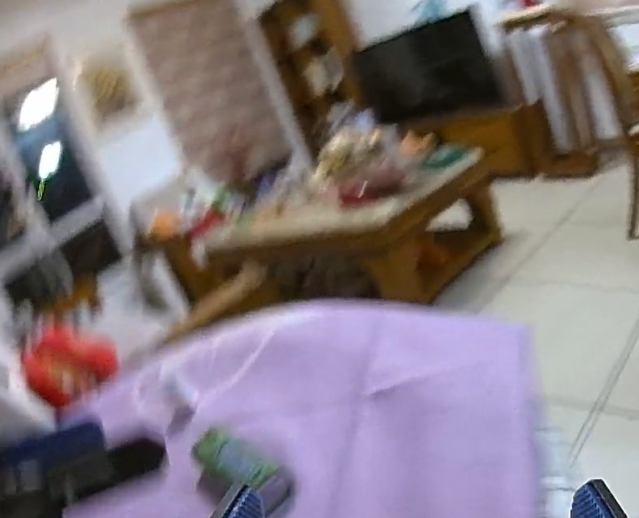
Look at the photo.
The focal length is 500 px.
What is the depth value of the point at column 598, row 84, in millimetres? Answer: 2870 millimetres
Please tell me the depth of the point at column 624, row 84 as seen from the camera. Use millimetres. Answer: 1699 millimetres
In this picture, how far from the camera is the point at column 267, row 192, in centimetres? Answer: 269.3 centimetres
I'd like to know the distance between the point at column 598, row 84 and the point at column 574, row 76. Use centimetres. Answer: 27.9 centimetres
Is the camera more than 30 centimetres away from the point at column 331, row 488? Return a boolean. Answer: false
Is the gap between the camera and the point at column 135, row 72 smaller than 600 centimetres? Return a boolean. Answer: true
